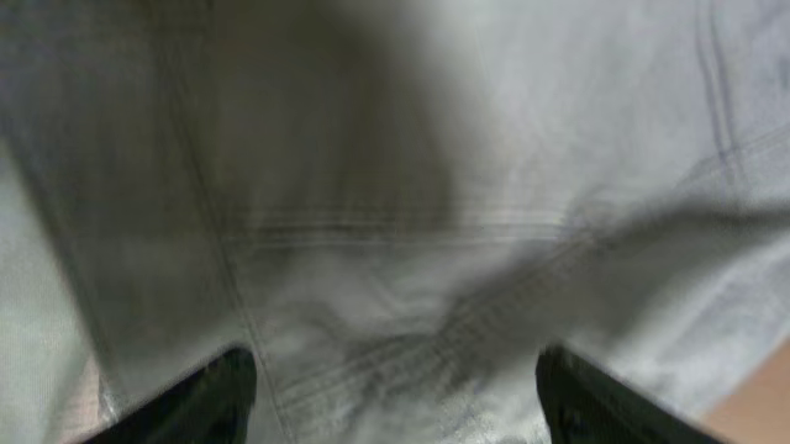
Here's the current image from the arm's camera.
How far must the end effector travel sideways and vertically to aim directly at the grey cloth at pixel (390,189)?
left by 2 mm, up by 12 mm
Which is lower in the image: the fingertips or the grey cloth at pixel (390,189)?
the fingertips
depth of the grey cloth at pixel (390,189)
165 mm
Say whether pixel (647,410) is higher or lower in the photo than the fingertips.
lower
